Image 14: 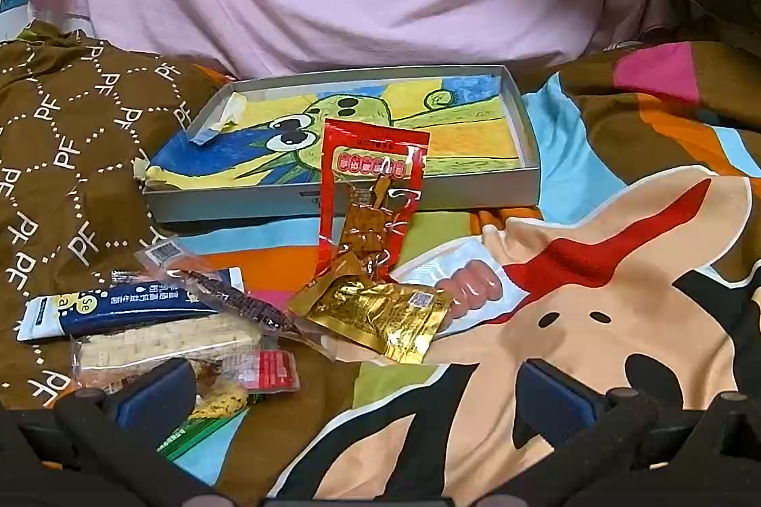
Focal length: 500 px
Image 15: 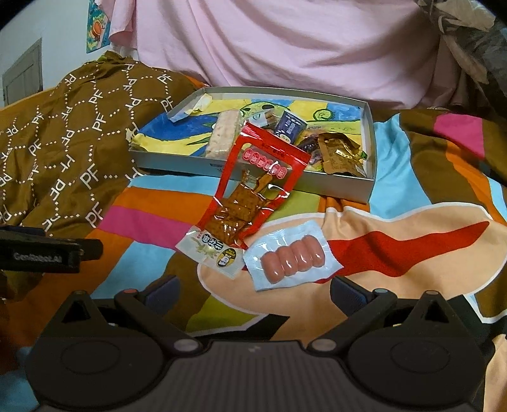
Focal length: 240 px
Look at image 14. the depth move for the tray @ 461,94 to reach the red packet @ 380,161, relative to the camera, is closer
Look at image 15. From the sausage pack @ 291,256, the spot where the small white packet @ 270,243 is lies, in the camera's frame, 20 millimeters left, 11 millimeters up and 12 millimeters forward.
